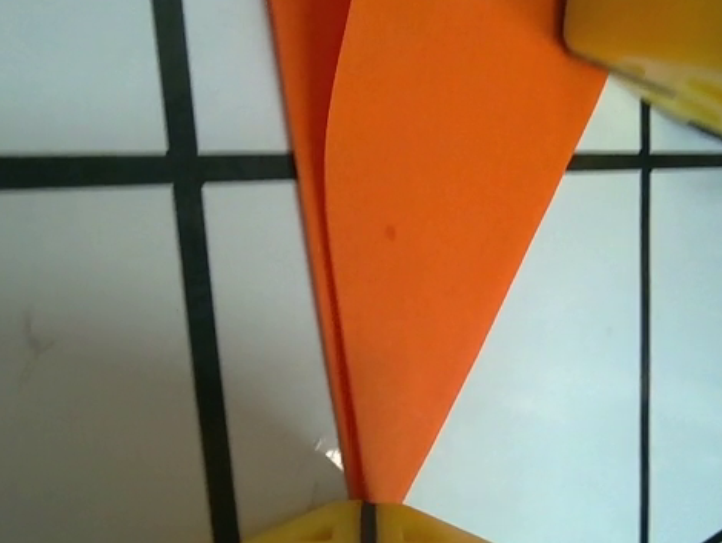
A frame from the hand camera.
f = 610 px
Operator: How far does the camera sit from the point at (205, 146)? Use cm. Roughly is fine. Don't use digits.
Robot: Eight centimetres.
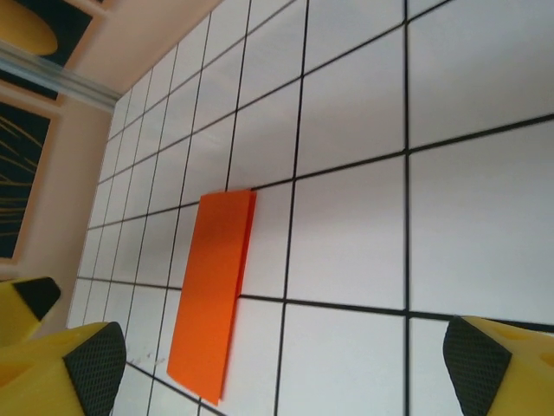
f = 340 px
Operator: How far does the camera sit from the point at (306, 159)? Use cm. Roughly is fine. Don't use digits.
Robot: Twenty-eight centimetres.
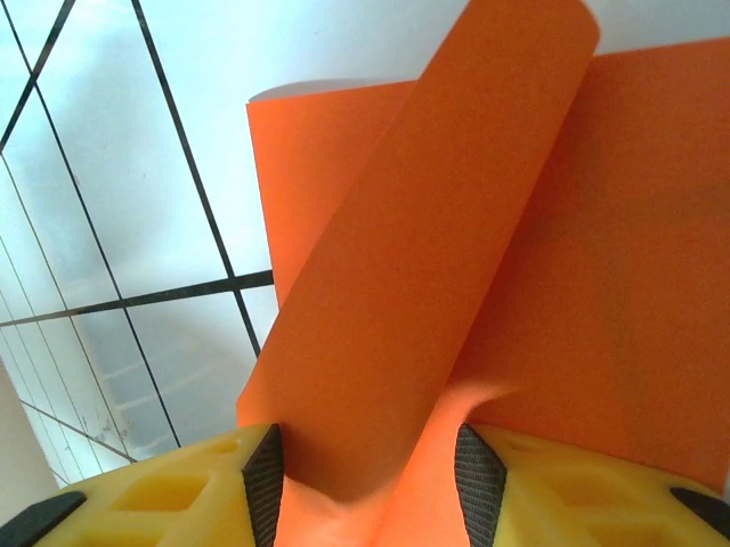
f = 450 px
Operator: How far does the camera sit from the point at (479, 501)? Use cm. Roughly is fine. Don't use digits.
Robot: Eight centimetres.
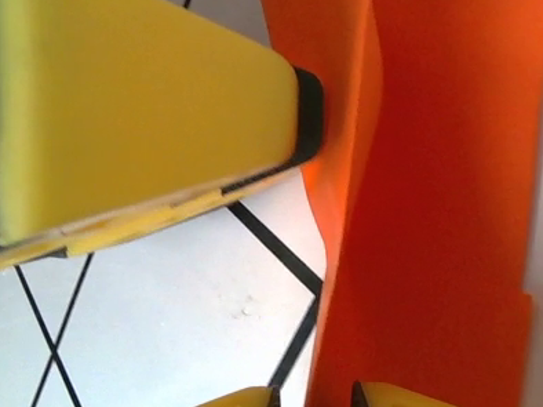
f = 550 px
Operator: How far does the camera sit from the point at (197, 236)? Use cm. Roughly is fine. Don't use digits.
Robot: Fifteen centimetres.
